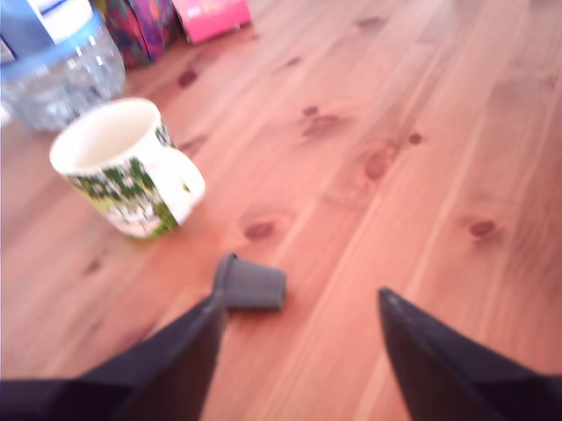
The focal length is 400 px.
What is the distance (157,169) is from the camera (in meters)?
0.285

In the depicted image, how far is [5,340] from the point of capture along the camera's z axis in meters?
0.289

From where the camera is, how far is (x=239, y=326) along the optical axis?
0.251 metres

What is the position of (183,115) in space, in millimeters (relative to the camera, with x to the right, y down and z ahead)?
(-110, -109, 438)

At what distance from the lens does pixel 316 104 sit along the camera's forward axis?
39.3 centimetres

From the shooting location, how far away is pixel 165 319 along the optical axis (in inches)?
10.57

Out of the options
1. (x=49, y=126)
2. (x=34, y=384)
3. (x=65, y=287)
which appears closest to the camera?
(x=34, y=384)

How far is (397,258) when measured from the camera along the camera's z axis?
0.257 meters

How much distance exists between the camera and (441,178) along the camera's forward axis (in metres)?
0.293

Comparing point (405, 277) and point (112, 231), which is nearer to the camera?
point (405, 277)

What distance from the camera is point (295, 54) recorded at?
0.471 meters

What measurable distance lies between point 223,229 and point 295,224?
5.8 centimetres

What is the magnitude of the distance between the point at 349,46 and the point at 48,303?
394 mm

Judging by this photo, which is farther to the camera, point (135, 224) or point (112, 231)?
point (112, 231)

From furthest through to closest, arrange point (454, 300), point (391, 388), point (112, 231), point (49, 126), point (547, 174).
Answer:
point (49, 126), point (112, 231), point (547, 174), point (454, 300), point (391, 388)

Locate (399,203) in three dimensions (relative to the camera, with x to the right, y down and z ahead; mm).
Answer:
(83, -7, 286)

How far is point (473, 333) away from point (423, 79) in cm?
25.5

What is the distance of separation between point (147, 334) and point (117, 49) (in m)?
0.383

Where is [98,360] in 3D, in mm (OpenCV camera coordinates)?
(-120, 96, 260)

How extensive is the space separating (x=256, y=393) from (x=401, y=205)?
158 millimetres

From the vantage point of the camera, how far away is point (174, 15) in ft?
1.861

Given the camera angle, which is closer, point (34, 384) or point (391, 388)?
point (34, 384)

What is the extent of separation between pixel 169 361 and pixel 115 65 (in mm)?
487
